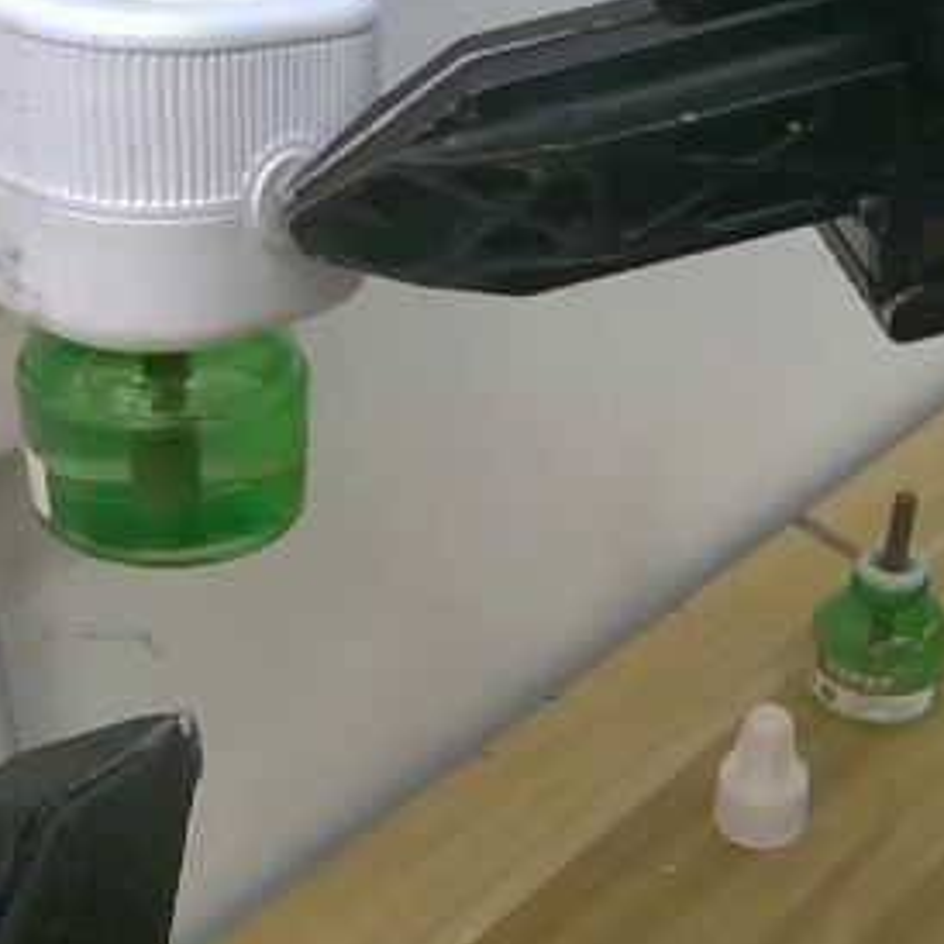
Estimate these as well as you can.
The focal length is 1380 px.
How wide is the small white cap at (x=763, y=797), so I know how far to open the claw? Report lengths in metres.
About 0.025 metres across.

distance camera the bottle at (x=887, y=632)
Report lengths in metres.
Roughly 0.422 metres.

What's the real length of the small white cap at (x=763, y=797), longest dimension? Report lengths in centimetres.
Best guess, 4.3 centimetres.

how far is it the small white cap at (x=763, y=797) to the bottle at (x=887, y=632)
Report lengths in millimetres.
About 69 millimetres, straight-line.

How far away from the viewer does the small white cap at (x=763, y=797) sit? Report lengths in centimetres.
39.7 centimetres.

